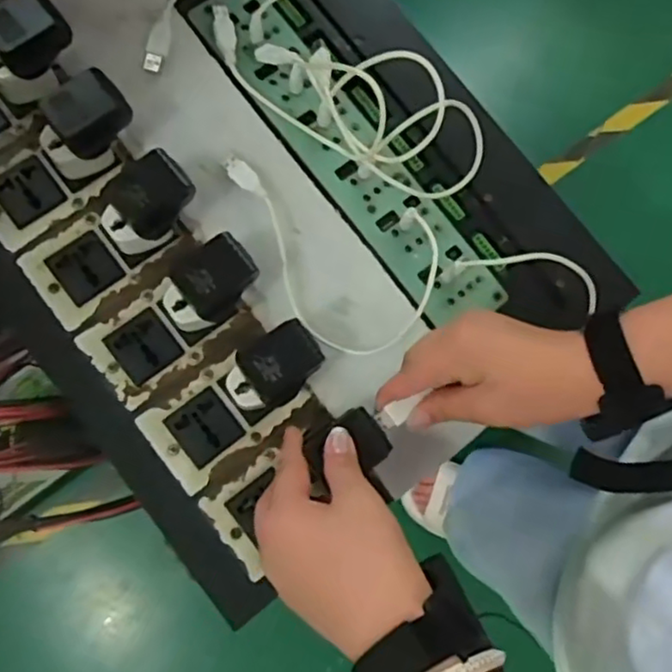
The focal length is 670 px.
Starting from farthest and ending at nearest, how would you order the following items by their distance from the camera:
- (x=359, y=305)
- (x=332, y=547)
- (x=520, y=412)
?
(x=359, y=305), (x=520, y=412), (x=332, y=547)

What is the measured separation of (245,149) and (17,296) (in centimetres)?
19.3

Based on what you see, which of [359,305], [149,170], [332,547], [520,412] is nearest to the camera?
[332,547]

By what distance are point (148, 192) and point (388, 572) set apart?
272 millimetres

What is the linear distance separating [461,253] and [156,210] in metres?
0.222

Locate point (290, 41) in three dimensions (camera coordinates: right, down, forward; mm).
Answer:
(-36, -231, 523)

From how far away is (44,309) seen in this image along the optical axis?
0.461 m

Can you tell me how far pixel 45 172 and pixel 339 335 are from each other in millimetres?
240

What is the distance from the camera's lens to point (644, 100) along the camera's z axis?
54.64 inches

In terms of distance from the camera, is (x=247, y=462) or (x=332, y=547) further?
(x=247, y=462)

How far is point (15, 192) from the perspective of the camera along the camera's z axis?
0.470 m

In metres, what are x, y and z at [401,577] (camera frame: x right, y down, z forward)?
(0.032, 0.119, 0.328)

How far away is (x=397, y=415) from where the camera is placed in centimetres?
42.0

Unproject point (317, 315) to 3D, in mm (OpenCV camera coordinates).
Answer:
(-13, -14, 469)

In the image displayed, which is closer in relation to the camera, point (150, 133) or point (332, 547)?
point (332, 547)

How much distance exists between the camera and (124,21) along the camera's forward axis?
0.500 metres

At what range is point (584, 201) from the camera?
51.37 inches

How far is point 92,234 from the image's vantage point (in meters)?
0.469

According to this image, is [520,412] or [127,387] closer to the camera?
[520,412]

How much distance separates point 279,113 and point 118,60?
123mm

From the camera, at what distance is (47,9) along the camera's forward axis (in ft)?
1.459

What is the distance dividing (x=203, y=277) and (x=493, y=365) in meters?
0.185

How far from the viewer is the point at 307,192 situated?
1.595 ft
